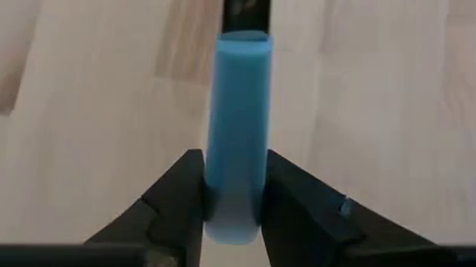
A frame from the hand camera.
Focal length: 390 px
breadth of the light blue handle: 0.011 m
